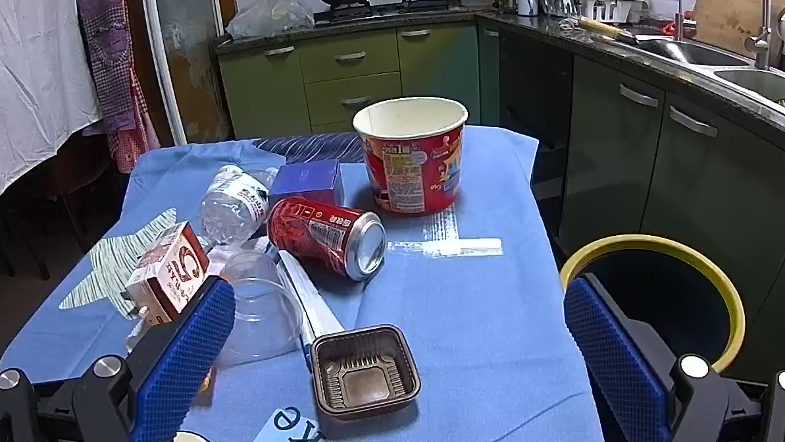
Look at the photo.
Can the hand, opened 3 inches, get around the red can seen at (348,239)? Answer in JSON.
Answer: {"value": true}
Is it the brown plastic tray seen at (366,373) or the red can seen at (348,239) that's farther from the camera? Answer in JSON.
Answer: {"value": "red can"}
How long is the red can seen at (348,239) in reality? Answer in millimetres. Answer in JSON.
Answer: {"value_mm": 123}
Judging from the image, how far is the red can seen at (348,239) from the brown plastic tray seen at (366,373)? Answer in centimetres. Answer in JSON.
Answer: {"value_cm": 11.9}
